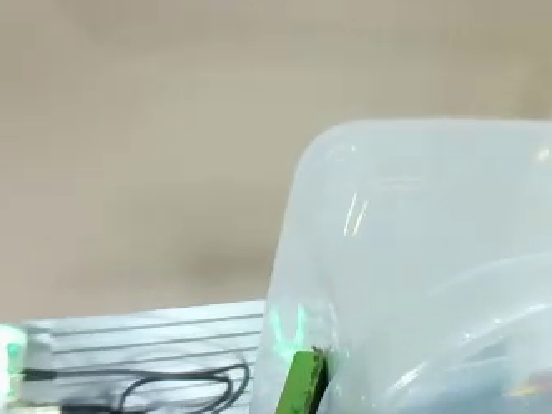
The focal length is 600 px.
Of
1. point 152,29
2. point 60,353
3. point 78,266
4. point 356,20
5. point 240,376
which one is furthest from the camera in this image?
point 240,376

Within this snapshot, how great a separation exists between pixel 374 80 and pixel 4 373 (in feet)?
1.42

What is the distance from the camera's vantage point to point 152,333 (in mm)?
656

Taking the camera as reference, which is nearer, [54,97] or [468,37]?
[54,97]

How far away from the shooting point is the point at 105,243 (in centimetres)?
38.7

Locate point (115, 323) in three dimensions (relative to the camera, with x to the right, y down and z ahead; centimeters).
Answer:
(-17.4, 12.4, 62.6)

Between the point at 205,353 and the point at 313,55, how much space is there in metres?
0.46

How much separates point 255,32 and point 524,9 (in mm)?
191

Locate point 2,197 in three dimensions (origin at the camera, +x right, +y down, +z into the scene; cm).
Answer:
(-16.5, -0.8, 34.0)

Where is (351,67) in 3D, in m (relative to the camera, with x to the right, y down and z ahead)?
(0.047, -0.087, 0.366)

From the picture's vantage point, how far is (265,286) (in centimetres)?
46.0

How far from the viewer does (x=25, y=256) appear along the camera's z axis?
0.37 meters

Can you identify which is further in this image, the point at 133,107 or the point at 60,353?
the point at 60,353

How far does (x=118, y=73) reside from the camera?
32.1cm

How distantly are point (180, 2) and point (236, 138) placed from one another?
9.7 centimetres

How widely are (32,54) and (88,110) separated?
0.156ft

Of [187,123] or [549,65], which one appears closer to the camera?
[187,123]

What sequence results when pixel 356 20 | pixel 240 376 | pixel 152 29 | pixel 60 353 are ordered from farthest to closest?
pixel 240 376 > pixel 60 353 > pixel 356 20 > pixel 152 29

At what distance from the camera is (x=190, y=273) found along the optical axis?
1.405 ft

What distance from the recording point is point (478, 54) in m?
0.39

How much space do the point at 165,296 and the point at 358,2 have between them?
9.65 inches

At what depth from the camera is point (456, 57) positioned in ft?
1.27

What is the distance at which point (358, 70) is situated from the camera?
0.37 meters
